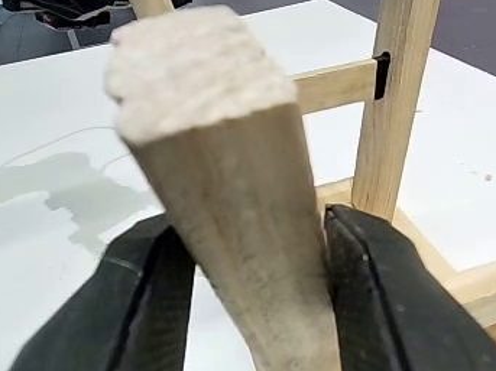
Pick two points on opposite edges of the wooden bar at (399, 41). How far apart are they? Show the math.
Actual span ≈ 2.7 cm
Edges: (376, 37), (428, 48)
Span in the image = √((428 − 376)² + (48 − 37)²) = 53 px
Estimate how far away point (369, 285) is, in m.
0.07
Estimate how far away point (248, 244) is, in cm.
7.9
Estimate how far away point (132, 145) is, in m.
0.06
